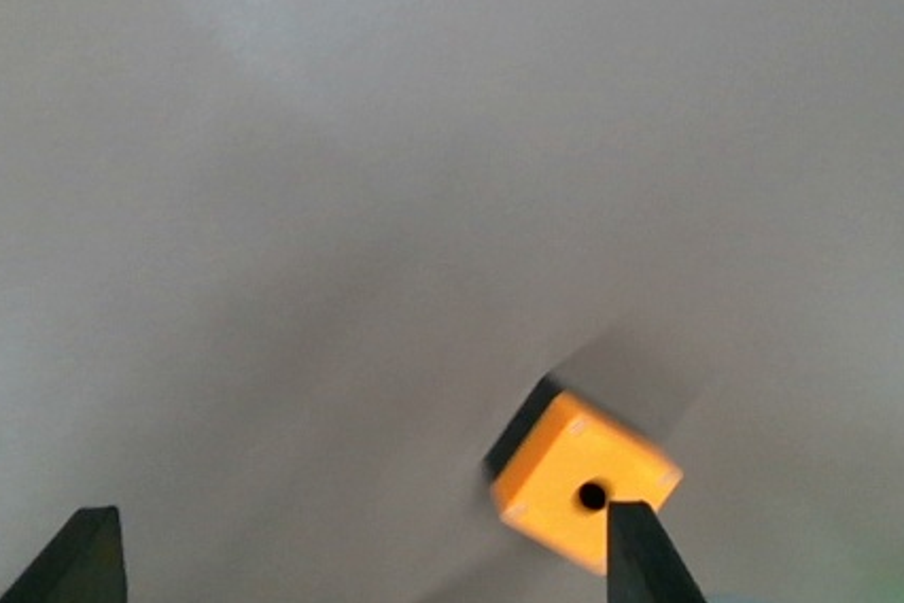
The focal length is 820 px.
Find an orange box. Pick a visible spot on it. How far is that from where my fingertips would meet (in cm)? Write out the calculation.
Where the fingertips would meet: pixel (364, 519), depth ≈ 16.4 cm
Orange box: pixel (563, 459), depth ≈ 45.9 cm
Forward = object depth − fingertip depth = 45.9 − 16.4 = 29.5 cm
Right of the fingertips ≈ 9.2 cm
Down from the fingertips ≈ 7.4 cm
Total distance = √(forward² + right² + down²) = √(29.5² + 9.2² + 7.4²) = 31.8 cm
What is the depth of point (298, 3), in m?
0.452
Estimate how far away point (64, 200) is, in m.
0.457
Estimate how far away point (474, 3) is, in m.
0.463
